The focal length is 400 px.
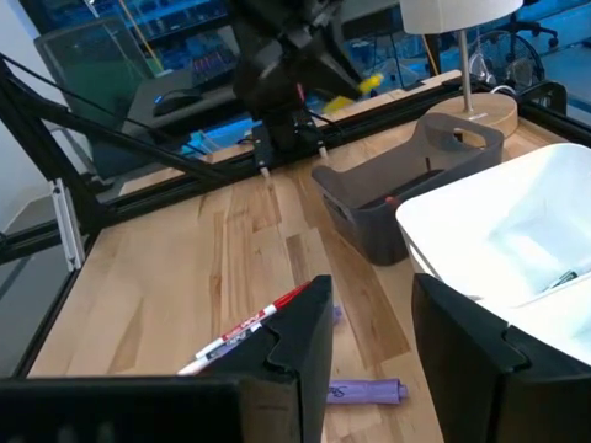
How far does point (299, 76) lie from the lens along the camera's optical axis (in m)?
0.390

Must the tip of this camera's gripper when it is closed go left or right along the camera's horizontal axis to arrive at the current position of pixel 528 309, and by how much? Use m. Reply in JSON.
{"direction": "right", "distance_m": 0.140}

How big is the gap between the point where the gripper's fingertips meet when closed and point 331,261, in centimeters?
35.7

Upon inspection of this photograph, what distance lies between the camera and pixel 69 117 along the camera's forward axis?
2.100ft

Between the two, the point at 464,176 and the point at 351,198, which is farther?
the point at 351,198

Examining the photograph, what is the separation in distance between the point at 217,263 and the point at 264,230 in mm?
78

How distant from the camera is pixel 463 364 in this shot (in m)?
0.069

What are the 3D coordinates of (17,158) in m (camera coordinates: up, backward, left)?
(0.474, -3.214, 2.062)

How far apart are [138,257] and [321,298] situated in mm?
574

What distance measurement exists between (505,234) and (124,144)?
57.6cm

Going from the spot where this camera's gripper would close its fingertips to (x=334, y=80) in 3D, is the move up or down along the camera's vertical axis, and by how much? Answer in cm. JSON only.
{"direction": "up", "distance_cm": 15.6}

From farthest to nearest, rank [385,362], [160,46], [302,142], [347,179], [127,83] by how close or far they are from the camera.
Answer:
[160,46]
[127,83]
[302,142]
[347,179]
[385,362]

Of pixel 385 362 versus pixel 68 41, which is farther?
pixel 68 41

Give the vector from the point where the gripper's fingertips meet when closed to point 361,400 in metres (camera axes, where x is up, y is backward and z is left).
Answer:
(-0.120, -0.198, -0.029)

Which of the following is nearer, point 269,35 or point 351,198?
point 269,35

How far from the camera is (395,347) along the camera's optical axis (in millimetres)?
339

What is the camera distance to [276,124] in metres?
0.688

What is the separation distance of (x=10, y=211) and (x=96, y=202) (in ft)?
9.810

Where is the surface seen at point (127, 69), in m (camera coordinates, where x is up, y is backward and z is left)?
(0.938, -2.582, 1.027)

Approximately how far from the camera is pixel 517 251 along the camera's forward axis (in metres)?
0.374

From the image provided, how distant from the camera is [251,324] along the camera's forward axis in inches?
16.55

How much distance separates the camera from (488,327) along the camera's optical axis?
7.0cm

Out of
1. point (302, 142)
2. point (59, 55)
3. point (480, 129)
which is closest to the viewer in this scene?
point (480, 129)

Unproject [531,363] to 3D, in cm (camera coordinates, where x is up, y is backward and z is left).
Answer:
(-2.2, -5.7, -3.6)

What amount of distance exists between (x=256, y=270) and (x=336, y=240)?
10.4 centimetres

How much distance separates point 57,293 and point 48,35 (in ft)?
7.550

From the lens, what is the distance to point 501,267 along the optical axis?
36.6 centimetres
